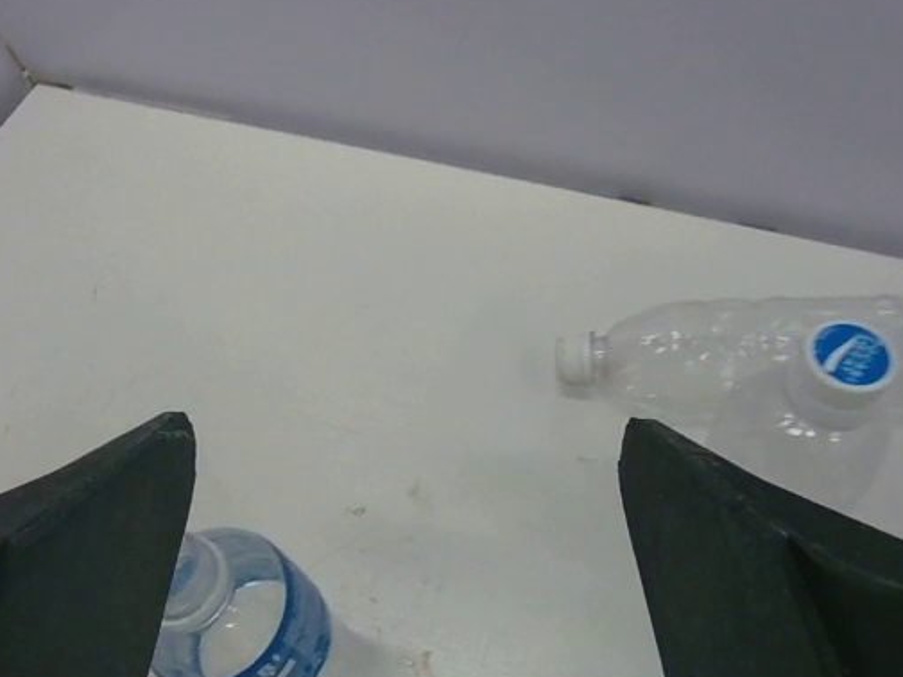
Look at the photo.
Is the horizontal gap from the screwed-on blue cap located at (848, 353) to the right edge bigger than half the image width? no
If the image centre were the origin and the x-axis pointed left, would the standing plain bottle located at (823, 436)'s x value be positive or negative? negative
